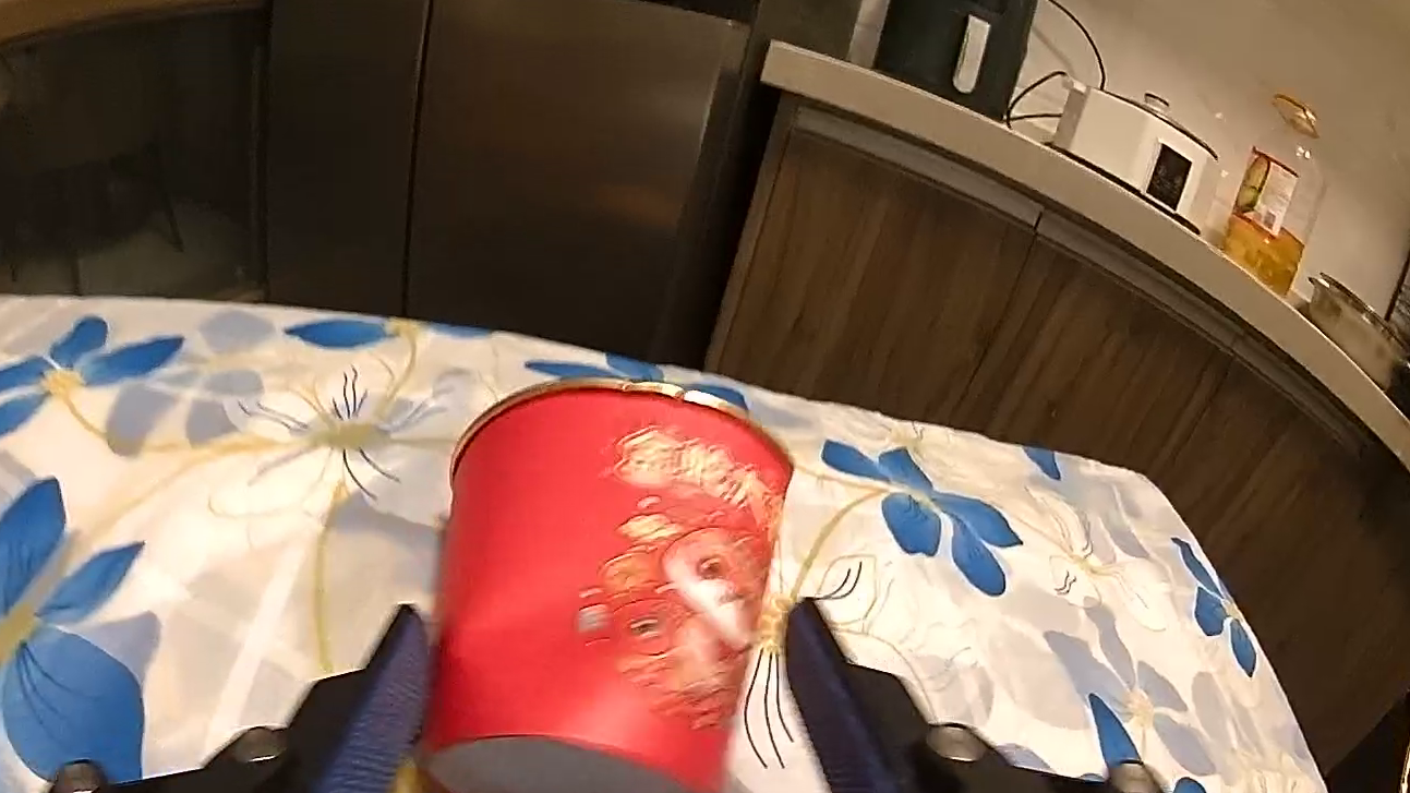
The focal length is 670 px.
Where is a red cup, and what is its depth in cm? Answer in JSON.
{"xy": [611, 536], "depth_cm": 11.4}
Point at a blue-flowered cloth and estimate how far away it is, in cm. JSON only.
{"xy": [108, 530], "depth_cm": 14.7}
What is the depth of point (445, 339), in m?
0.272
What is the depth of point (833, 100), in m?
0.596
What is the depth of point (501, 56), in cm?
61.5
